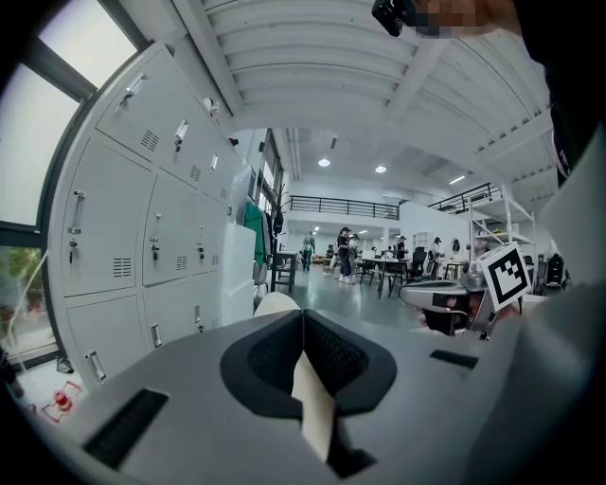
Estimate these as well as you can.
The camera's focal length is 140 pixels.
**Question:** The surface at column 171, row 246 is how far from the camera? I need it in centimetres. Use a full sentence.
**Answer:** The z-distance from the camera to the surface at column 171, row 246 is 50.5 centimetres.

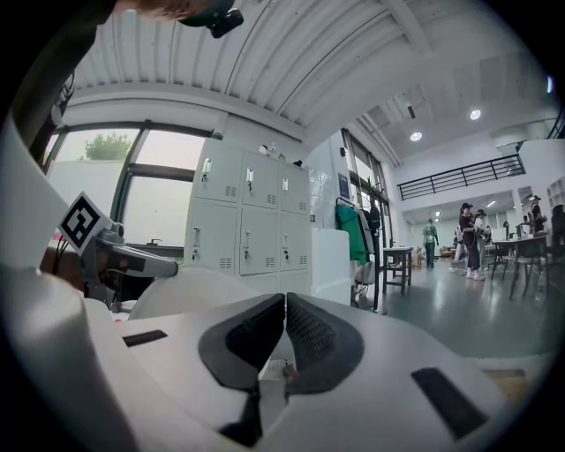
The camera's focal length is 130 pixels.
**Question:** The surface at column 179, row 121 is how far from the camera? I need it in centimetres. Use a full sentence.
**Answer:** The z-distance from the camera to the surface at column 179, row 121 is 115.5 centimetres.

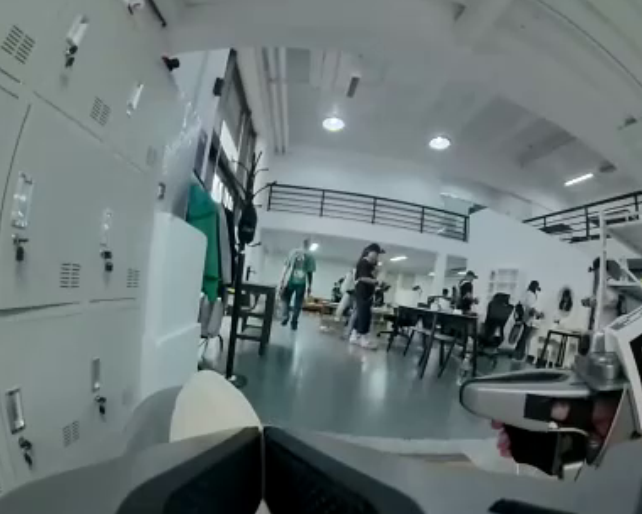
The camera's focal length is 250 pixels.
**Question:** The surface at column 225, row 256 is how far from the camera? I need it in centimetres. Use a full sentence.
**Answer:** The z-distance from the camera to the surface at column 225, row 256 is 192.8 centimetres.

